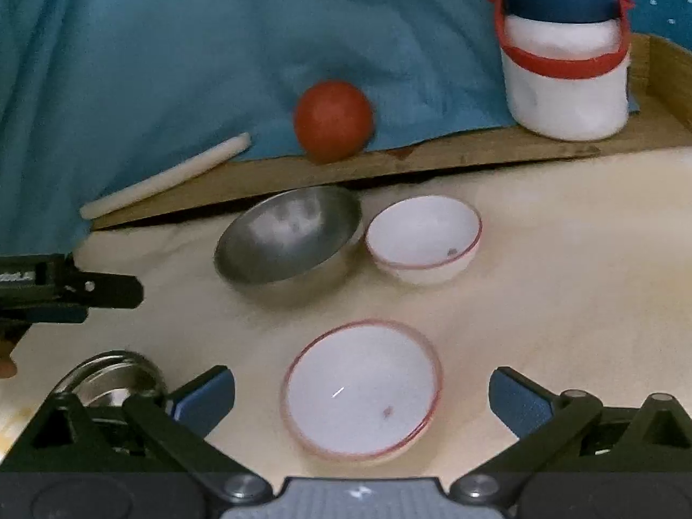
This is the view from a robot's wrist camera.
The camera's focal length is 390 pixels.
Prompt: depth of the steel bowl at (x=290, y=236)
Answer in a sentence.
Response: Seen from the camera, the steel bowl at (x=290, y=236) lies at a depth of 340 millimetres.

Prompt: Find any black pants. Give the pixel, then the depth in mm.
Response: I can't find the black pants in this picture.

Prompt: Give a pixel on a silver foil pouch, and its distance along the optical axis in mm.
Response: I don't see a silver foil pouch.

